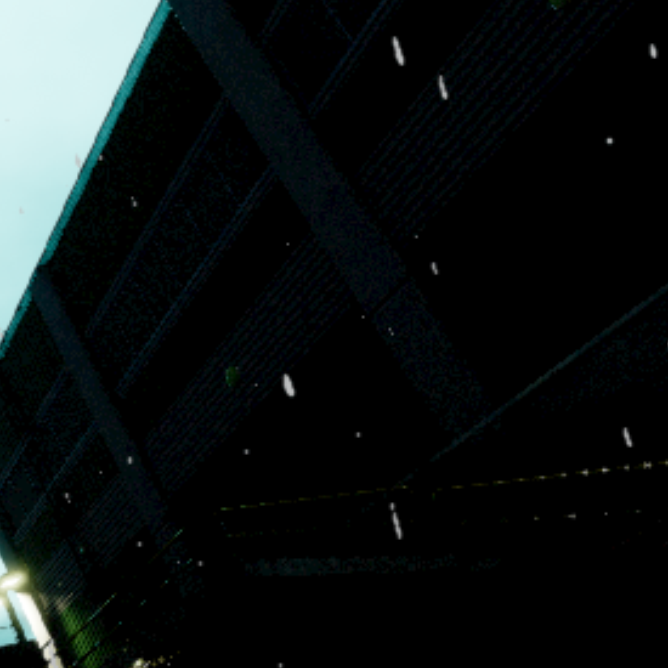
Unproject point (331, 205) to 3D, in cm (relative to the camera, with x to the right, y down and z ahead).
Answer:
(-19, -199, 1342)

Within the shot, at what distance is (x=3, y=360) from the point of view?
2158 cm

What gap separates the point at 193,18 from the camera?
49.9 ft

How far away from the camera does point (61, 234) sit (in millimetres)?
18966

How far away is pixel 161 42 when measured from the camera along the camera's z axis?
52.9ft

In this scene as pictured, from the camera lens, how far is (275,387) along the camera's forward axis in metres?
14.7

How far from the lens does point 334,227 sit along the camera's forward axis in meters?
13.4

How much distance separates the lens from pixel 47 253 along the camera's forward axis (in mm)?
19212

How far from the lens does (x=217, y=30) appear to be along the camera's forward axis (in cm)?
1483

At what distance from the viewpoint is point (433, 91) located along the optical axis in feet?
40.8
